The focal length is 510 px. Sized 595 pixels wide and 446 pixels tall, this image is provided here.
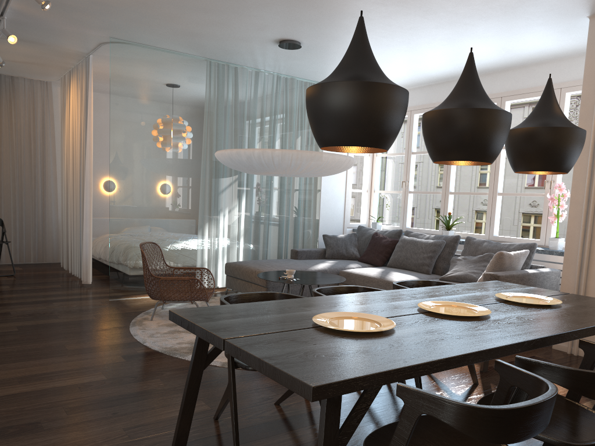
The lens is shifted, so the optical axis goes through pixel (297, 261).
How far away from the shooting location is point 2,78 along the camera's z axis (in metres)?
7.32

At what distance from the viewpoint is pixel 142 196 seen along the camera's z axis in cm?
574

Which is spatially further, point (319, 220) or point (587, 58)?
point (319, 220)

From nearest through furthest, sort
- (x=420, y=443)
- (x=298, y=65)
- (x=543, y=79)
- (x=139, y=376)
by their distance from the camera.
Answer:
(x=420, y=443) < (x=139, y=376) < (x=543, y=79) < (x=298, y=65)

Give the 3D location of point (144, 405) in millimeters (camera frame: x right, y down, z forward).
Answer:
(-866, 818, 2916)

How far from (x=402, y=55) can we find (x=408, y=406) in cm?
487

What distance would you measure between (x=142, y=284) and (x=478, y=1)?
4334 millimetres

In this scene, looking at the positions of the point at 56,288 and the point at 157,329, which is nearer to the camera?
the point at 157,329

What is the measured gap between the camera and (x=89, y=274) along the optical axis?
6.29m

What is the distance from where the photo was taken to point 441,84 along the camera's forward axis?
6594 mm

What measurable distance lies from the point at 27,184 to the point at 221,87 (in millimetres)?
3667

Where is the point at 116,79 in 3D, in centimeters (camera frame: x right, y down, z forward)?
(-191, -193, 543)

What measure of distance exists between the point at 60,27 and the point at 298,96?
289 centimetres

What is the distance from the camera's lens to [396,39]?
4988 millimetres

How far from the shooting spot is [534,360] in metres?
1.83

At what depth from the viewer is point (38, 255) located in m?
7.93

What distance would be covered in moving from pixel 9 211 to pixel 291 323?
6973mm

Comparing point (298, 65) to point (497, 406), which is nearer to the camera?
point (497, 406)

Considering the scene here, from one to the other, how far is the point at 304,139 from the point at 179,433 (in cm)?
516

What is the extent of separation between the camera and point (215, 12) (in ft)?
14.7

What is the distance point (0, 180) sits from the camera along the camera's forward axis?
746 cm

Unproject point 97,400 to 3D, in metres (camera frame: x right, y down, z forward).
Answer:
(-1.15, 0.80, 2.95)

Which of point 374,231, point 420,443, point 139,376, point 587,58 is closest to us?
point 420,443
